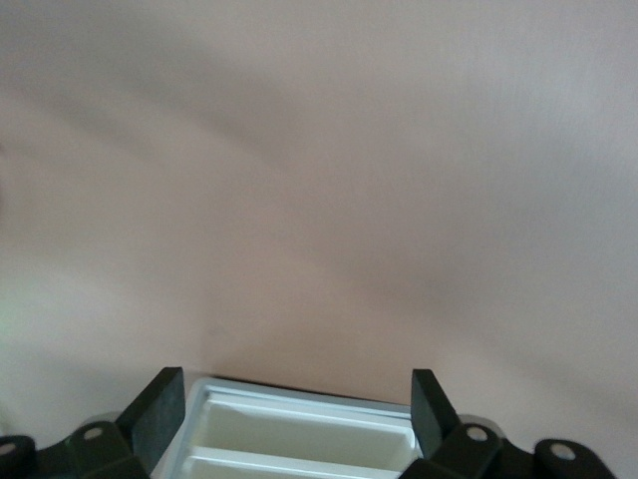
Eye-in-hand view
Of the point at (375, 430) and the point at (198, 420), the point at (198, 420) is higher.
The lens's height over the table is 296 mm.
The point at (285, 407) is 22 mm above the table.
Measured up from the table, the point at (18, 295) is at 0 mm.
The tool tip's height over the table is 195 mm.
